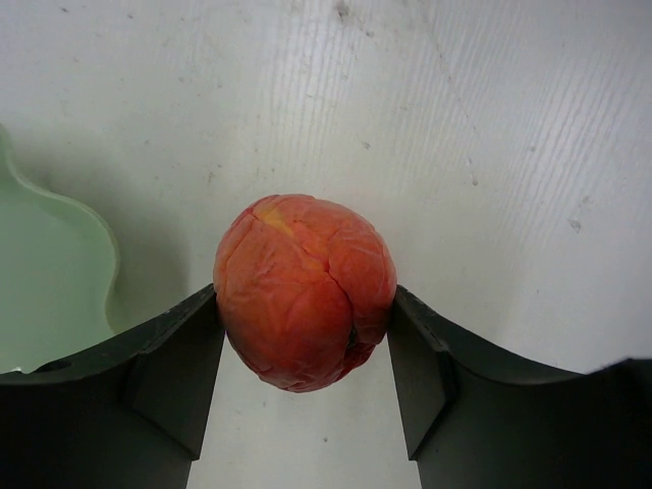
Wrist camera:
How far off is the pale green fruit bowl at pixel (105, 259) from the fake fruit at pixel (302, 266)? Approximately 0.179 meters.
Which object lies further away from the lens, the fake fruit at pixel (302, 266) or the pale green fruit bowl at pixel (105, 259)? The pale green fruit bowl.
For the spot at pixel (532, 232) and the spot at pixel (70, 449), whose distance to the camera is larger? The spot at pixel (532, 232).
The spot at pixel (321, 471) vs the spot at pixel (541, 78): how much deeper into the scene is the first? Approximately 0.074 meters.
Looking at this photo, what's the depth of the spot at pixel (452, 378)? Approximately 0.072 meters.
